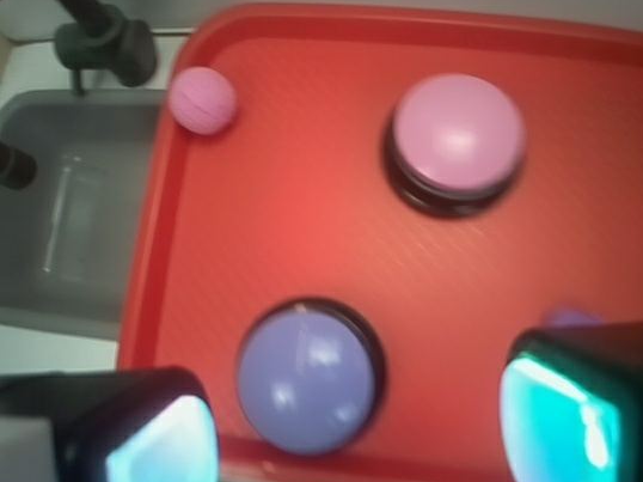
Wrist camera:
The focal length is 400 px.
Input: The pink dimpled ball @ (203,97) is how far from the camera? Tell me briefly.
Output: The camera is 23.3 cm from the pink dimpled ball @ (203,97).
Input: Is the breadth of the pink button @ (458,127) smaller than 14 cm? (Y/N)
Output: Y
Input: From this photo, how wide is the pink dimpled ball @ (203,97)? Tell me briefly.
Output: About 4.1 cm.
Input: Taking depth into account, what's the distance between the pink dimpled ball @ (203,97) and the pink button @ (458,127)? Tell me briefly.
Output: It comes to 15.1 cm.
